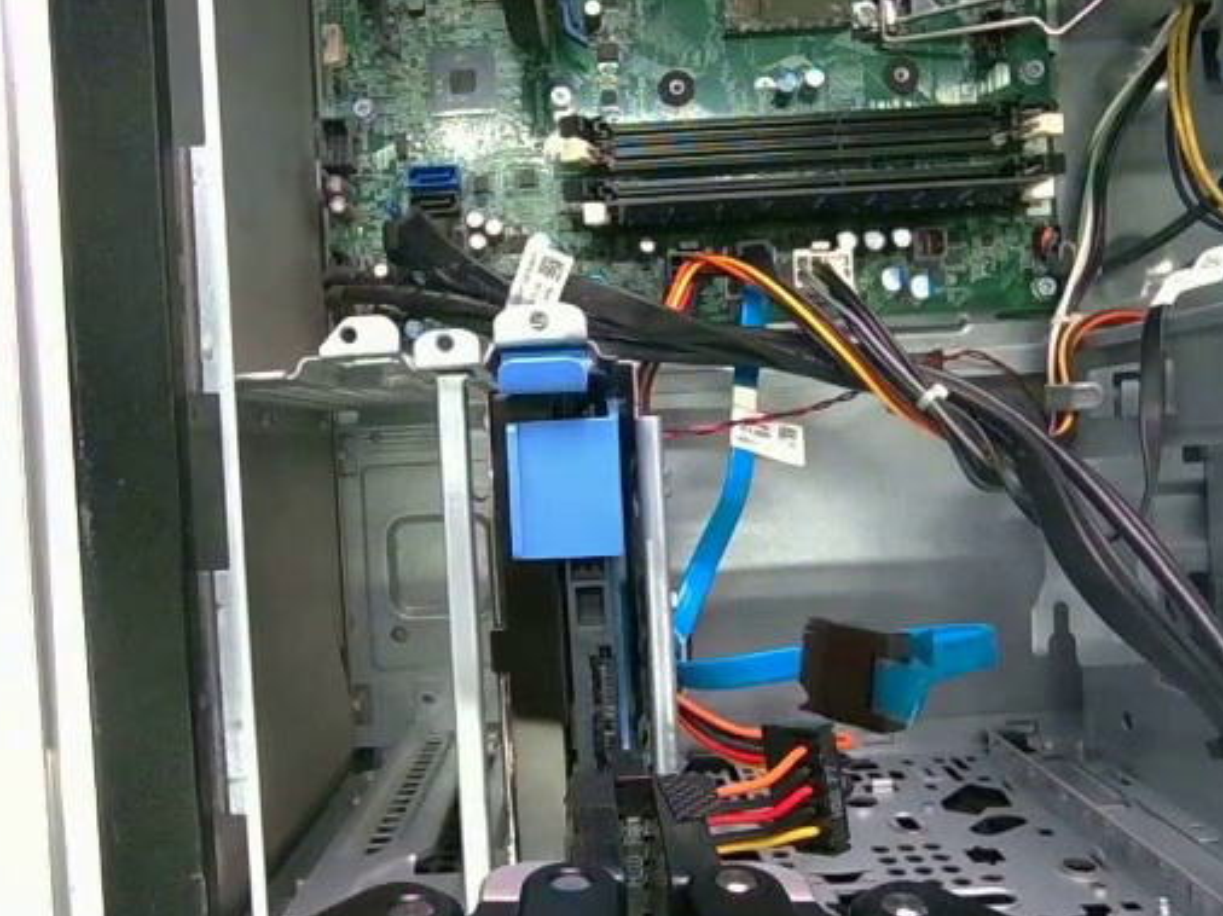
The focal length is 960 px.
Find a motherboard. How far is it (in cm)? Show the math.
Pixel: (646, 64)
Edge pixels: (320, 88), (1052, 88)
Size in the image = 1052 − 320 = 732 px
Real size ≈ 24.6 cm
Depth = focal length × real size ÷ size in the image = 960 × 24.6 ÷ 732 = 32.3 cm
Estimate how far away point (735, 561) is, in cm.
33.9
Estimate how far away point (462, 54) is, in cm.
32.1
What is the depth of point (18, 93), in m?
0.345
